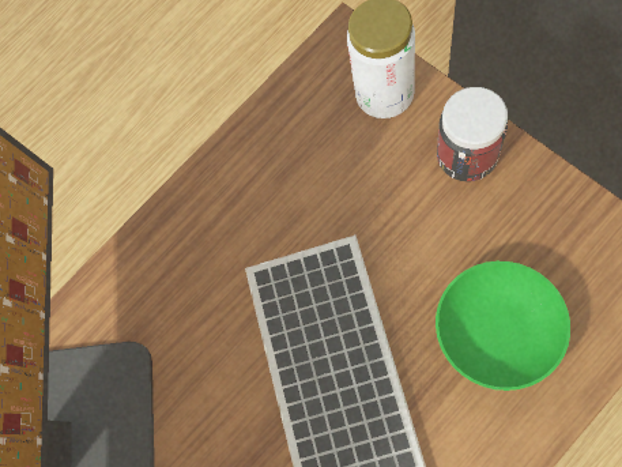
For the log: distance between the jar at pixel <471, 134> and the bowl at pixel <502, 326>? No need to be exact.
About 20 cm
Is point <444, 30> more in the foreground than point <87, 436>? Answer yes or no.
No
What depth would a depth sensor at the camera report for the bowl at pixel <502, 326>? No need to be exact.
About 67 cm
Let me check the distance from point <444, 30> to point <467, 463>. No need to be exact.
About 135 cm
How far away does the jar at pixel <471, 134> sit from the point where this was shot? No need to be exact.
About 64 cm
